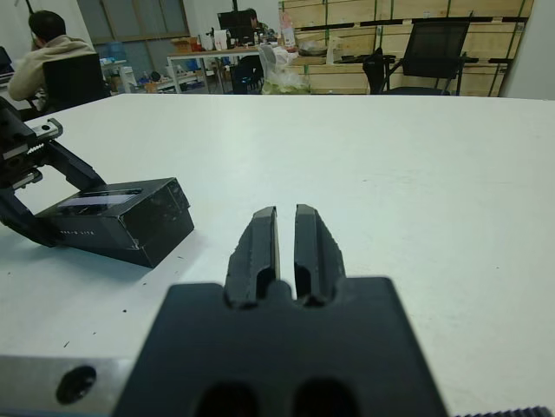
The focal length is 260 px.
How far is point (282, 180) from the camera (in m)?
0.278
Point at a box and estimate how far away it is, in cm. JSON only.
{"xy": [130, 221], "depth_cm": 16.4}
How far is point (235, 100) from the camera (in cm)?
63.9
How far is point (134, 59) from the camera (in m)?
4.242
